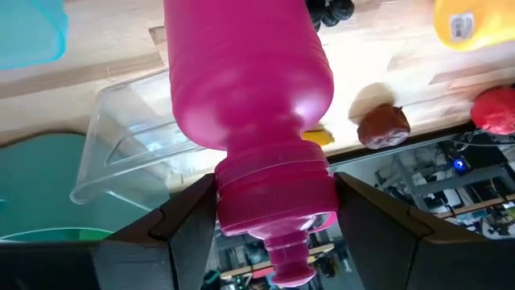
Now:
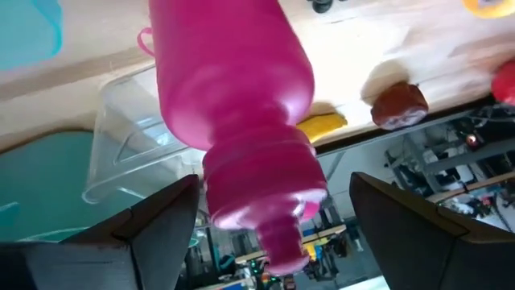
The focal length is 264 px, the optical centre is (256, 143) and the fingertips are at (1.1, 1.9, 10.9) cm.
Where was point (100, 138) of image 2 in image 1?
[92, 140]
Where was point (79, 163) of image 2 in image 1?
[69, 163]
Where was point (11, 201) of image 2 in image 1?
[0, 198]
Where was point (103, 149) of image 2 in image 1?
[94, 151]
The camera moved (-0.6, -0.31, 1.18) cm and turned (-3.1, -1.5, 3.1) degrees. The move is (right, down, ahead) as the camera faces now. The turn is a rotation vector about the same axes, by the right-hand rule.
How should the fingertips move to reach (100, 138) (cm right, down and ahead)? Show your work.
In image 1: (92, 140)
Lens distortion: small
Corrected for the turn = (92, 140) rotated by (3.1, 1.5, -3.1) degrees = (101, 134)
Disparity in y = 134 - 138 = -4 px, too small to triangulate
Depth ~ 22.7 cm
Right of the camera ~ -13.6 cm
Down from the camera ~ -0.5 cm
Offset = (right, down, depth) - fingertips = (-13.6, -0.5, 22.7) - (1.1, 1.9, 10.9) = (-14.7, -2.4, 11.8) cm
If I closed now, would that point be between the fingertips? no
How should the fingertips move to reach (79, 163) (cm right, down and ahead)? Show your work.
In image 1: (69, 163)
Lens distortion: small
Corrected for the turn = (69, 163) rotated by (3.1, 1.5, -3.1) degrees = (81, 158)
Disparity in y = 158 - 163 = -5 px, too small to triangulate
Depth ~ 26.3 cm
Right of the camera ~ -17.9 cm
Down from the camera ~ 1.9 cm
Offset = (right, down, depth) - fingertips = (-17.9, 1.9, 26.3) - (1.1, 1.9, 10.9) = (-19.0, 0.0, 15.4) cm
If I closed now, would that point be between the fingertips? no
